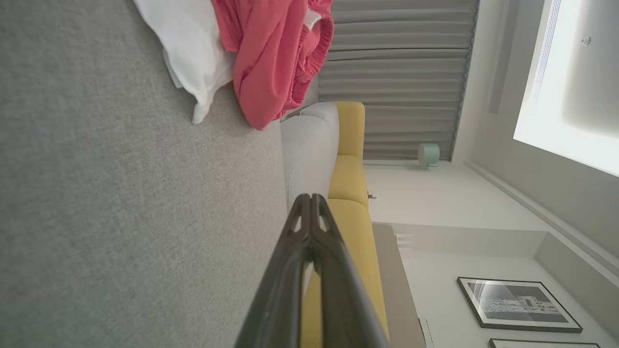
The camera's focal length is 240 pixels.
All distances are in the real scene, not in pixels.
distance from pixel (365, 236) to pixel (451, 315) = 0.83 m.
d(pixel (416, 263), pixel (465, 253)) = 0.49 m.
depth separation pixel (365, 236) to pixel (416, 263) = 0.58 m.
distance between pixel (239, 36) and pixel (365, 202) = 1.80 m.
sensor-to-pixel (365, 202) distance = 1.88 m.
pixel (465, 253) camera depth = 2.06 m.
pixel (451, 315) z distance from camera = 1.53 m.
